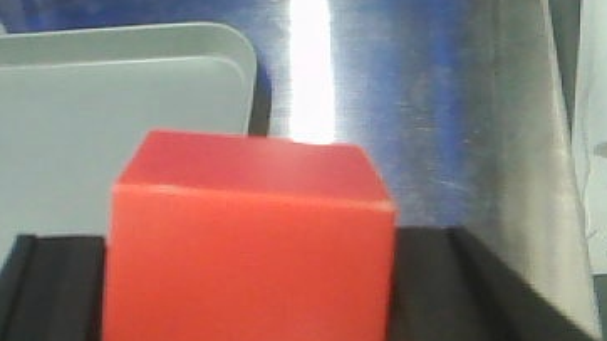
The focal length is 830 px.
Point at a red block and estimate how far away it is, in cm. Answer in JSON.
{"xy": [249, 259], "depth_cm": 9.7}
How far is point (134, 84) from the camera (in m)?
0.412
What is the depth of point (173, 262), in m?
0.097
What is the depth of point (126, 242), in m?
0.097
